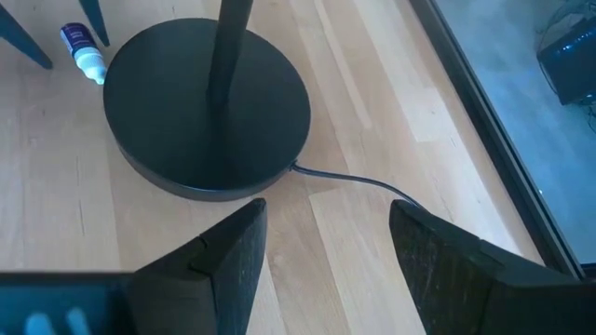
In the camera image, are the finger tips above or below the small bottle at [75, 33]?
below
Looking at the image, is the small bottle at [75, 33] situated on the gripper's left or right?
left
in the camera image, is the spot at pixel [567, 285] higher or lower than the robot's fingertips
lower
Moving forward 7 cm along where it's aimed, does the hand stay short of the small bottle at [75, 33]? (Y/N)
Y
